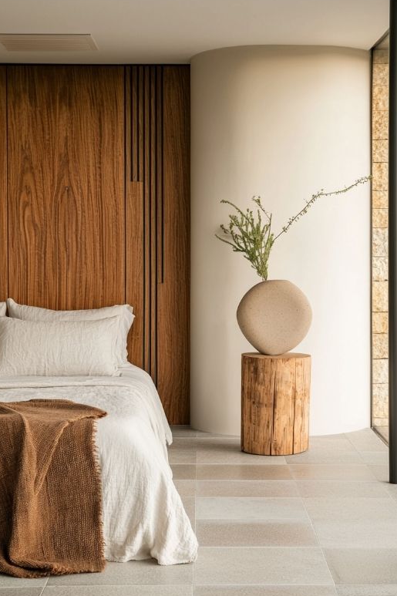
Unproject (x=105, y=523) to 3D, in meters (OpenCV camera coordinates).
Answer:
(-0.38, 0.92, 3.12)

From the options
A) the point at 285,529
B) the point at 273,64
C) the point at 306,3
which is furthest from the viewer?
the point at 273,64

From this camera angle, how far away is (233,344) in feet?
17.3

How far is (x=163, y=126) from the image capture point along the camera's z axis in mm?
5533

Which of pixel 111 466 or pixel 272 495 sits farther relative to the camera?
pixel 272 495

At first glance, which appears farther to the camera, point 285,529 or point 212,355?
point 212,355

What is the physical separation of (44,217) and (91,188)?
40 centimetres

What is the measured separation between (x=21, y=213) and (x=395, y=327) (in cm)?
284

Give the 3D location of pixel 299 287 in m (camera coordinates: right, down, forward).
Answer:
(0.69, -0.07, 5.22)

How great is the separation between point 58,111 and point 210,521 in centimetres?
323

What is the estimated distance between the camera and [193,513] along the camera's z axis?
3673 mm

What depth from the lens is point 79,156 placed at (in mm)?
5505

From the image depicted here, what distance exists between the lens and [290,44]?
5135 mm

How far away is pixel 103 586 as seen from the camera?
2.85m

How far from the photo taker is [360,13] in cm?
445

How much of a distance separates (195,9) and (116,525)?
284 centimetres

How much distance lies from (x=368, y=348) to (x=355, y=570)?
2609 millimetres

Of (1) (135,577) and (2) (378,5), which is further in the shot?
(2) (378,5)

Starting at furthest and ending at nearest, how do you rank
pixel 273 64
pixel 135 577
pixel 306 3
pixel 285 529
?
pixel 273 64, pixel 306 3, pixel 285 529, pixel 135 577

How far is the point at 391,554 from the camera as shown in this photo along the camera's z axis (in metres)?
3.15

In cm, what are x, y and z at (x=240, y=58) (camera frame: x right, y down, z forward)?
(29, -162, 518)

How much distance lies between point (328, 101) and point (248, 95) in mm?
541

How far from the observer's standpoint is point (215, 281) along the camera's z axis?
529cm
